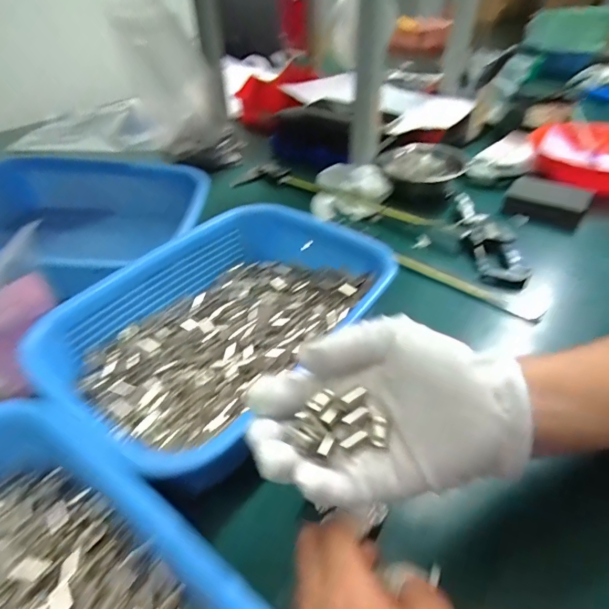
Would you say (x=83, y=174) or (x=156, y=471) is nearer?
(x=156, y=471)

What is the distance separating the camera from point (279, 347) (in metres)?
0.36

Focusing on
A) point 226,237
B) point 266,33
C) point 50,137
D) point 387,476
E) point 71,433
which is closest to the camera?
point 387,476

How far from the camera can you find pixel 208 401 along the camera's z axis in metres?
0.32

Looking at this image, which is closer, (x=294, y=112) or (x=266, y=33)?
(x=294, y=112)

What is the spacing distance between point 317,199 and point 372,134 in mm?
132

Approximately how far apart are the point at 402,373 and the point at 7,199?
1.766ft

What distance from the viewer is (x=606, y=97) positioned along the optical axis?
1177 millimetres

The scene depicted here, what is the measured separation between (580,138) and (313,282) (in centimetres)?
62.1

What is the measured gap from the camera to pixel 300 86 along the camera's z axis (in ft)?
3.02

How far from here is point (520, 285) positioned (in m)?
0.47

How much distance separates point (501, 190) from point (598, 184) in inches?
5.23

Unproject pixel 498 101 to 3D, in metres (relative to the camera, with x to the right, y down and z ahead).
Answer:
(0.391, -0.410, 0.842)

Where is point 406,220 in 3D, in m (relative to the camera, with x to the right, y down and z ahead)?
(0.138, -0.113, 0.565)

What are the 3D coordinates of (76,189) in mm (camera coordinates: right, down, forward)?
(-310, -156, 570)

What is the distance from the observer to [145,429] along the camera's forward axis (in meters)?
0.28

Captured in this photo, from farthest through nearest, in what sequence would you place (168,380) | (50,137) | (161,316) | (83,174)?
(50,137) → (83,174) → (161,316) → (168,380)

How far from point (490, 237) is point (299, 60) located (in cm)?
81.1

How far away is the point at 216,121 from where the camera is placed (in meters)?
0.78

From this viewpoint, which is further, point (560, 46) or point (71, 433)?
point (560, 46)

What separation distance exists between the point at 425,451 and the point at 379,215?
17.24 inches

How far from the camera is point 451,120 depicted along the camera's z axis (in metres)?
0.90

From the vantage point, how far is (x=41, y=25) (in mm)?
1707
